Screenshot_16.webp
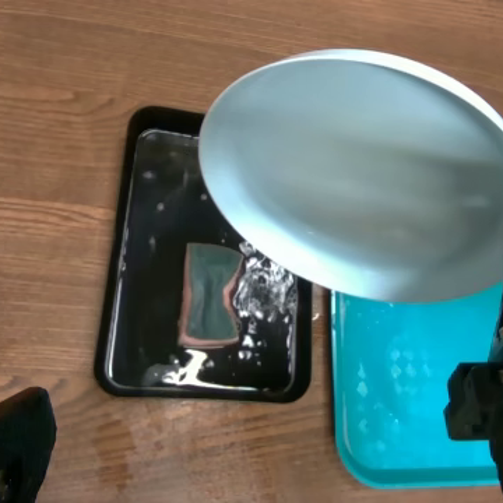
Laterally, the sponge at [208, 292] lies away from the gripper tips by 6.2cm left.
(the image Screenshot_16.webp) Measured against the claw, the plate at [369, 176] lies right.
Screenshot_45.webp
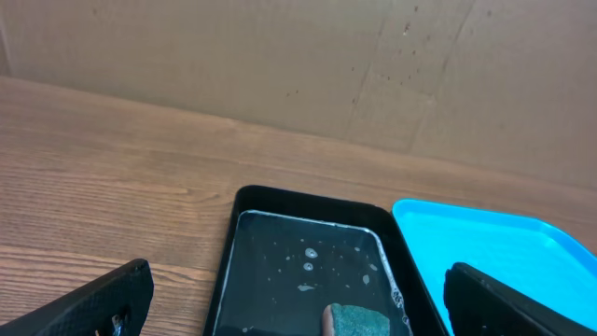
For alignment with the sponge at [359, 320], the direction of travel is right.
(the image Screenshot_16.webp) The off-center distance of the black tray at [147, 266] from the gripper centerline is 11.9cm left.
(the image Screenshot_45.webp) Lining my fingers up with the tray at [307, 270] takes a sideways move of 0.9cm right.
